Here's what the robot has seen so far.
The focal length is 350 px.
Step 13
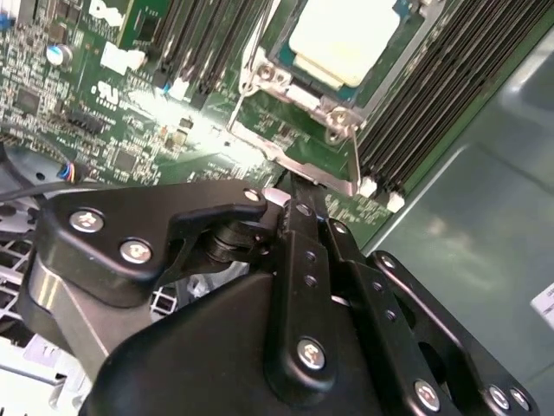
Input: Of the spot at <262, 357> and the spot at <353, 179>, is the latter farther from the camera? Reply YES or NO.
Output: YES
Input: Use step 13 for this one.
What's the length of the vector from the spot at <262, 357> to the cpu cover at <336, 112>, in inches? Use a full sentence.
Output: The vector from the spot at <262, 357> to the cpu cover at <336, 112> has a length of 6 in.
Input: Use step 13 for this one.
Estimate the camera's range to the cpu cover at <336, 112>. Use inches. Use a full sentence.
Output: The depth of the cpu cover at <336, 112> is 7 in.
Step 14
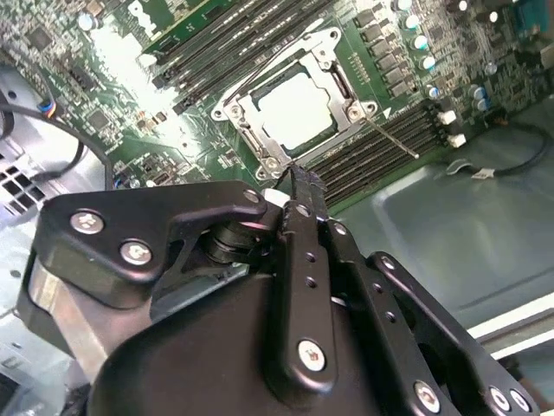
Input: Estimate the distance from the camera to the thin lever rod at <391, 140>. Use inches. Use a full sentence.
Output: Measured from the camera, the thin lever rod at <391, 140> is 10 in away.
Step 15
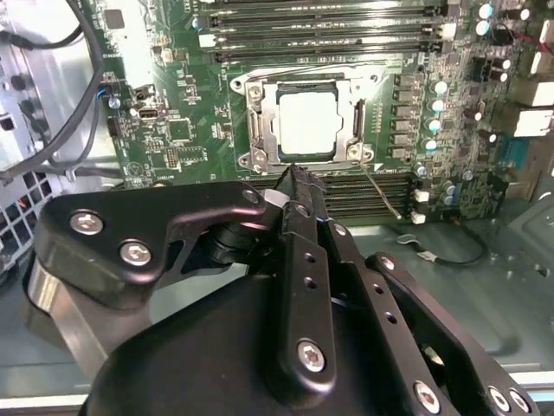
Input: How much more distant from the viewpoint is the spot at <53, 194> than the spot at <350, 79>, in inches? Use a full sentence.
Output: Taking the spot at <350, 79> as the reference, the spot at <53, 194> is farther away by 2 in.
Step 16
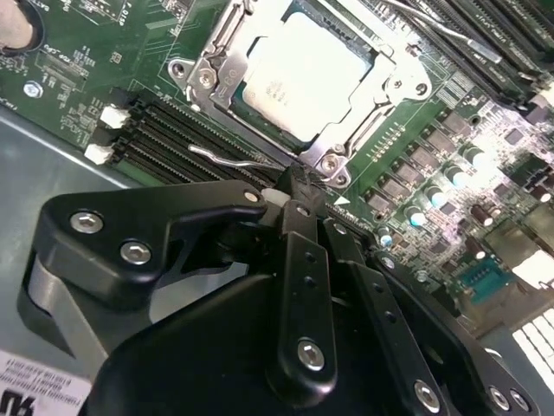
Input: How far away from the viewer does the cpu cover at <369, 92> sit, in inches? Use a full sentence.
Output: From where the picture was taken, the cpu cover at <369, 92> is about 6 in away.
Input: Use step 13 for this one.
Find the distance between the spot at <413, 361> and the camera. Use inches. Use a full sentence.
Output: The scene depth at the spot at <413, 361> is 3 in.
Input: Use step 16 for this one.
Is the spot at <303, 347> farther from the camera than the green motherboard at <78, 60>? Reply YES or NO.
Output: NO
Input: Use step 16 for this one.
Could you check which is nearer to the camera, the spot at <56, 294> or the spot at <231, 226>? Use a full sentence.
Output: Of the spot at <56, 294> and the spot at <231, 226>, nearest the camera position is the spot at <56, 294>.
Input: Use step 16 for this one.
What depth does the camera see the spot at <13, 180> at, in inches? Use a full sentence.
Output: Seen from the camera, the spot at <13, 180> lies at a depth of 6 in.
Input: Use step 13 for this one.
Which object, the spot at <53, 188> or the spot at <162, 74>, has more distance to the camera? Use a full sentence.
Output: Comparing the spot at <162, 74> and the spot at <53, 188>, the more distant object is the spot at <53, 188>.
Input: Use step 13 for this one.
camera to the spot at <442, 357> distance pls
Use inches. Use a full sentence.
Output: Looking through the camera, the spot at <442, 357> is about 4 in away.
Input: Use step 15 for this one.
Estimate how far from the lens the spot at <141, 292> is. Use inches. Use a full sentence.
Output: Along the camera's viewing axis, the spot at <141, 292> is 3 in out.
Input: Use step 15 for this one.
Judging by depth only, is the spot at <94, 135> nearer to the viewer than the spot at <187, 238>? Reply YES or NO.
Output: NO
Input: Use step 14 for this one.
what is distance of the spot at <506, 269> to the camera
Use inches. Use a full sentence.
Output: In camera coordinates, the spot at <506, 269> has a depth of 6 in.
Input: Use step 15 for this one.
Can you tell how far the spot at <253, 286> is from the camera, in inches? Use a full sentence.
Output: The spot at <253, 286> has a depth from the camera of 3 in.
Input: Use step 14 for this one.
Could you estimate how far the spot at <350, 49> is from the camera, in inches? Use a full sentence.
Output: The distance between the camera and the spot at <350, 49> comes out to 9 in.
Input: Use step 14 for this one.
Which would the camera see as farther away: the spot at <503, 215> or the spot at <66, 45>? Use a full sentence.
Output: Between the spot at <503, 215> and the spot at <66, 45>, the greater distance from the camera belongs to the spot at <66, 45>.
